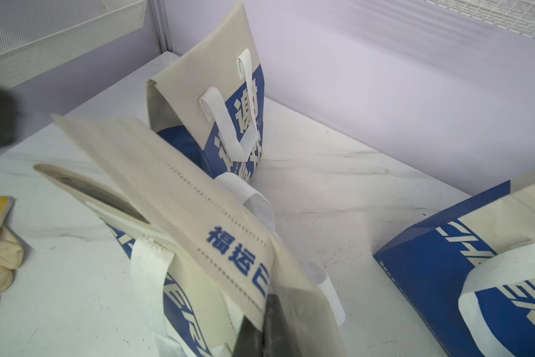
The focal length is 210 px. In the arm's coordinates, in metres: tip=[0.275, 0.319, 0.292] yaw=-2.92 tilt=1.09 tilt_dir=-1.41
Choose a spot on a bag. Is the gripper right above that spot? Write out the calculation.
Bag: at (477, 266)
Going straight down, the gripper lands at: (263, 307)
Offset right in the picture ≈ 0.264 m
Offset up in the picture ≈ 0.061 m
Picture right, in the arm's axes = (cos(yaw), sin(yaw)) = (cos(-2.92), sin(-2.92)) = (-0.976, -0.220)
Picture up, in the arm's axes = (-sin(yaw), cos(yaw)) = (0.220, -0.976)
Move = offset right × picture right + offset up × picture up = 0.264 × (-0.976, -0.220) + 0.061 × (0.220, -0.976) = (-0.244, -0.118) m
Goal = tip + move = (0.275, 0.319) + (-0.244, -0.118) = (0.031, 0.201) m
Length of the move = √((-0.244)² + (-0.118)²) = 0.271 m
Lined up (within 0.02 m)? 0.271 ≥ 0.02, so no
